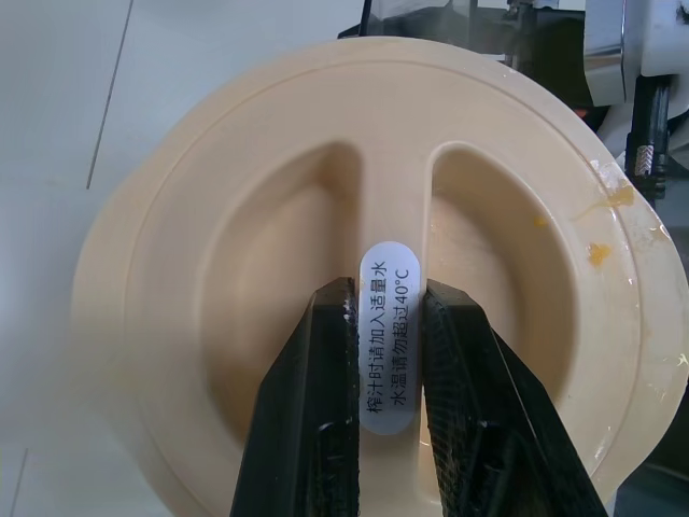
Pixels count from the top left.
Looking at this photo, is the point at (510, 481) or the point at (630, 371) farther from where the picture was taken? -> point at (630, 371)
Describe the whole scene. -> A black two-jawed gripper is closed around the raised central bar of a round, cream plastic lid-like part, which has a recess on each side of the bar. A white sticker with Chinese text runs along the bar, and there are orange smears on the right side. A pale, tile-like surface lies to the left, with dark and silver equipment partly visible at the upper right.
In this picture, how far from the camera is the point at (473, 228)? Give it in inches. Digits only. -> 4.6
Has the small white label seen at (385, 335) got more than 5 in of space between it and the camera? Write 1 for yes and 0 for no. -> 0
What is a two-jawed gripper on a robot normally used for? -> Grasping and holding objects
Tell me which of the point at (665, 408) and the point at (20, 446) sits nearer to the lens. -> point at (665, 408)
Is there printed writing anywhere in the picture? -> Yes, there is printed Chinese text on a sticker.
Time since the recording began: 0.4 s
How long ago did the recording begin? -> 0.4 s
